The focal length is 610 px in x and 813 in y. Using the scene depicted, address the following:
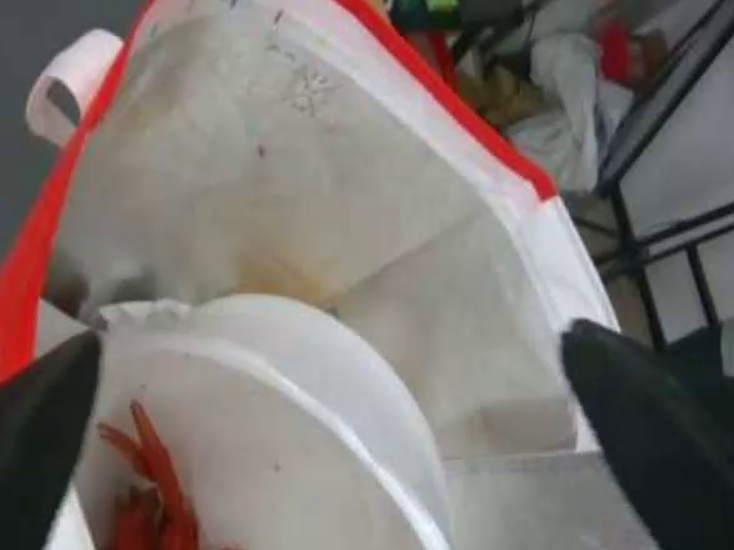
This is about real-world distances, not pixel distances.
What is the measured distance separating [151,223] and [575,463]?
232 millimetres

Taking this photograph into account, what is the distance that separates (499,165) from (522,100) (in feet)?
5.775

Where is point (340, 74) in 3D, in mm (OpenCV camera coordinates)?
(-12, -62, 251)

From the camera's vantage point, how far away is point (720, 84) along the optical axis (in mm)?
2940

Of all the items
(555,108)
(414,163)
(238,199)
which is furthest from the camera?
(555,108)

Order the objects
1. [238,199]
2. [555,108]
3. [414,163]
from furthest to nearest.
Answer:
[555,108] > [238,199] > [414,163]

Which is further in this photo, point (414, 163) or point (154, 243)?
point (154, 243)

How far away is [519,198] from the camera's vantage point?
0.949 feet

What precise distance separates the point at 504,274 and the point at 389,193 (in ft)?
0.206

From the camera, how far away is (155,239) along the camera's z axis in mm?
321

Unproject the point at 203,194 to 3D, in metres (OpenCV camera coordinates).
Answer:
(-0.087, -0.032, 0.313)

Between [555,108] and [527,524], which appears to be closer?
[527,524]

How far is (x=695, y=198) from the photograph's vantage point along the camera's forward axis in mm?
2991

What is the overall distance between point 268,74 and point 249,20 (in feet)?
0.083

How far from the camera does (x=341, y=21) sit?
0.237m

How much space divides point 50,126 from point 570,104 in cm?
201.4

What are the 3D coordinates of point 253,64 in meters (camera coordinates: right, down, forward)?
(-0.048, -0.066, 0.251)

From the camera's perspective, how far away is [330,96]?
26.3cm

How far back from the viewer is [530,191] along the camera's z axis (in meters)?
0.287

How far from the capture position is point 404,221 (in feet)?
1.038

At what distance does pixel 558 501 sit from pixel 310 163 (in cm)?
17.6

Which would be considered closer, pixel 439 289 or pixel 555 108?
pixel 439 289

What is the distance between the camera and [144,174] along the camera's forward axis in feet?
0.955
